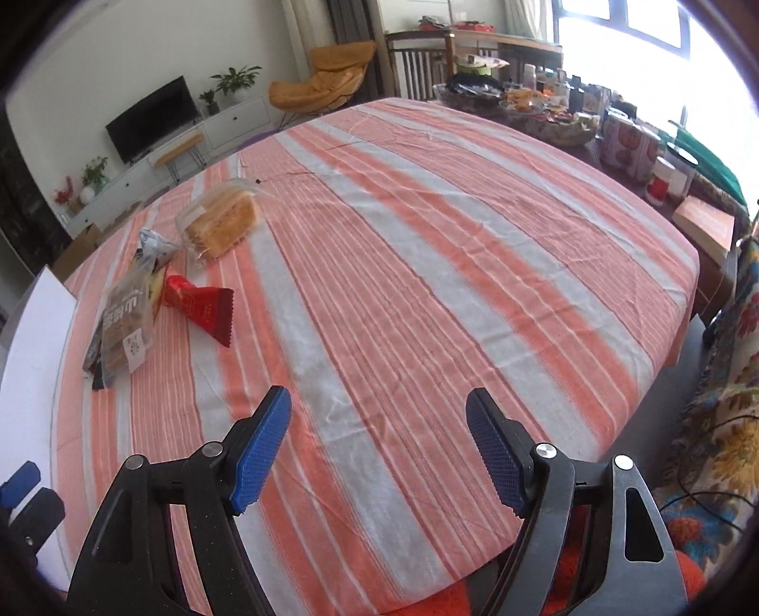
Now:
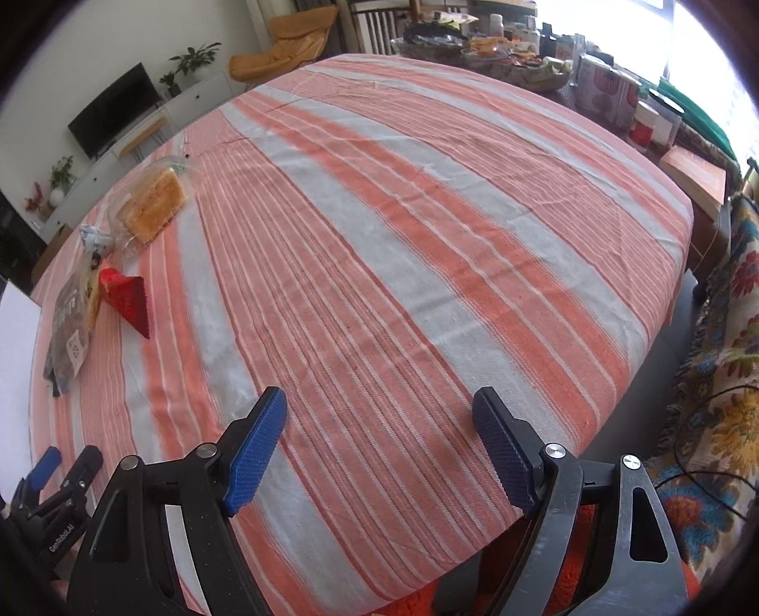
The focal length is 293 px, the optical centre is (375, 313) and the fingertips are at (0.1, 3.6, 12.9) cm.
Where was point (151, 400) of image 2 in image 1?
[230, 404]
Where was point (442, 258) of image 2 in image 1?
[502, 302]
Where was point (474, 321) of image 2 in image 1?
[526, 351]
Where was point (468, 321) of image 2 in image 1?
[522, 351]
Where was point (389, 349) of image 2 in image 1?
[465, 370]
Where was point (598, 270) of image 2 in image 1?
[616, 315]
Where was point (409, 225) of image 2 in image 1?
[475, 274]
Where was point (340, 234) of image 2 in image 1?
[419, 275]
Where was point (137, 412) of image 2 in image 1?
[210, 413]
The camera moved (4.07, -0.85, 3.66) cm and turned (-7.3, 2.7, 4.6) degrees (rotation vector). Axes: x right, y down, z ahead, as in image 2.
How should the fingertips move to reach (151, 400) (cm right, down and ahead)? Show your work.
Match in image 1: (230, 404)
Lens distortion: too large to triangulate
Depth ≈ 14.2 cm
Right of the camera ≈ -14.5 cm
Down from the camera ≈ 5.6 cm
Offset = (right, down, depth) − fingertips = (-14.5, 5.6, 14.2) − (0.1, 3.6, 12.9) = (-14.6, 2.0, 1.3) cm
Would the fingertips close on that exact spot? no
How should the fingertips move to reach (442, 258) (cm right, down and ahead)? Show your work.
Match in image 1: (502, 302)
Lens distortion: too large to triangulate
Depth ≈ 15.4 cm
Right of the camera = (x − centre x) × depth / focal length = (442 − 375) × 15.4 / 293 = 3.5 cm
Down from the camera = (y − centre y) × depth / focal length = (258 − 313) × 15.4 / 293 = -2.9 cm
Offset = (right, down, depth) − fingertips = (3.5, -2.9, 15.4) − (0.1, 3.6, 12.9) = (3.4, -6.5, 2.5) cm
Would the fingertips close on that exact spot? no
